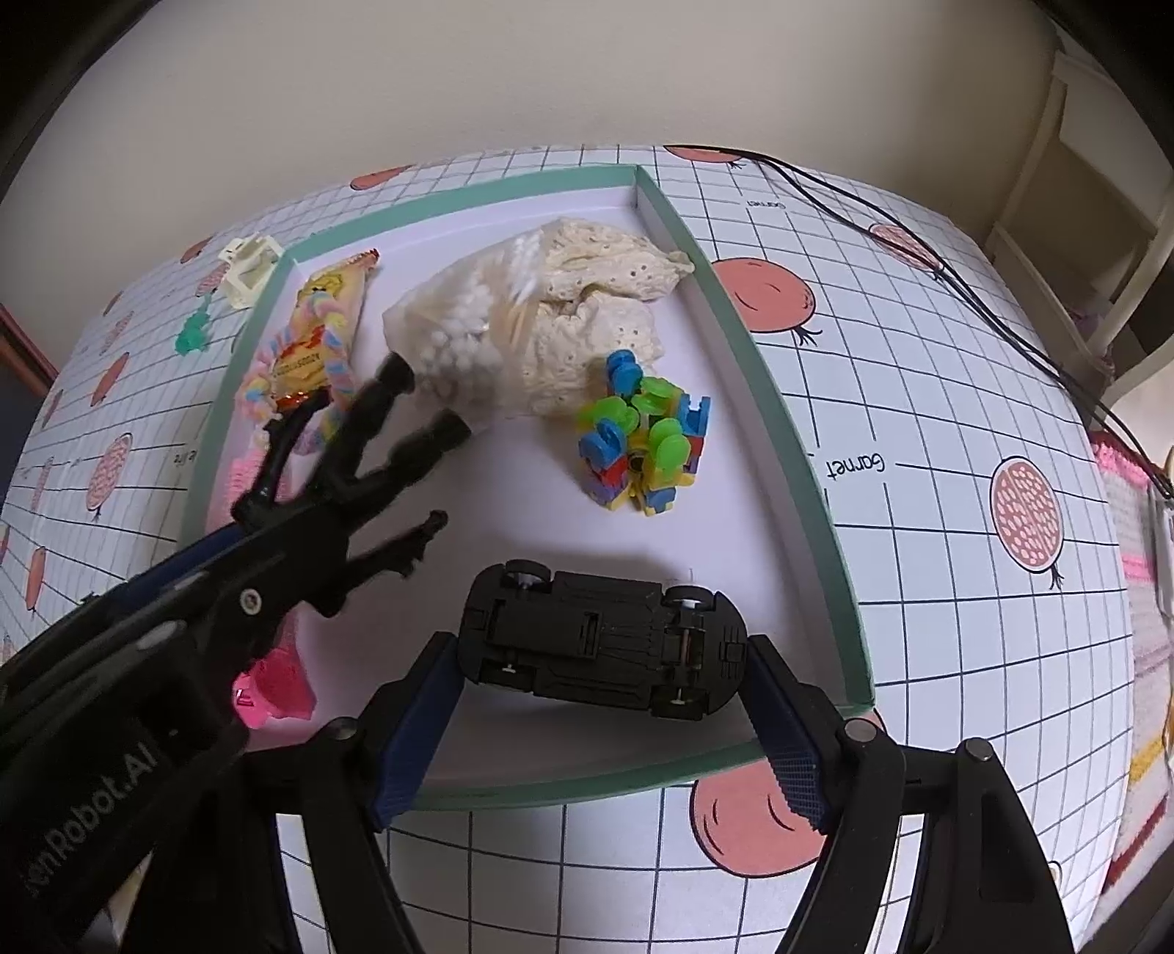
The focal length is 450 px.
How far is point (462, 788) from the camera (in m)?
0.110
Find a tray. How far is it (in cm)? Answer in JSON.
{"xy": [752, 534], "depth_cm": 14.4}
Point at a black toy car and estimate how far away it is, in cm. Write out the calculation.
Position in the image: (601, 641)
Edge pixels: (593, 704), (612, 578)
Apparent size = √((612 - 593)² + (704 - 578)²) = 127 px
Physical size ≈ 3.3 cm
Distance from the camera = focal length × physical size / apparent size = 450 × 3.3 / 127 = 11.7 cm
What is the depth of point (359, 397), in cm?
10.8
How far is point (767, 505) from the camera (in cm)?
14.7
